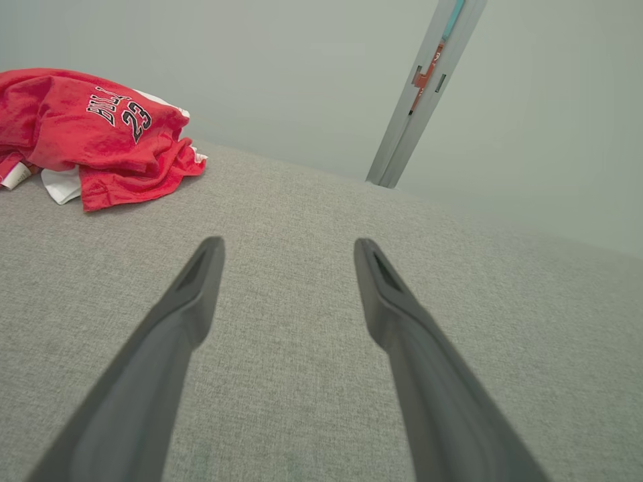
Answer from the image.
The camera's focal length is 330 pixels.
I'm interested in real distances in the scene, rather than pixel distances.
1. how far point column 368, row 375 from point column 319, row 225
Approximately 155 millimetres.
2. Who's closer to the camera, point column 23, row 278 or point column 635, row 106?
Point column 23, row 278.
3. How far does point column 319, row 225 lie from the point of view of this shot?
Approximately 331 millimetres.
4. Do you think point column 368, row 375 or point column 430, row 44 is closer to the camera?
Point column 368, row 375.
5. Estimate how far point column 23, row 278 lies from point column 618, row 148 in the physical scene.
Approximately 1021 millimetres.
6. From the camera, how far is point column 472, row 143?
Approximately 740 millimetres.
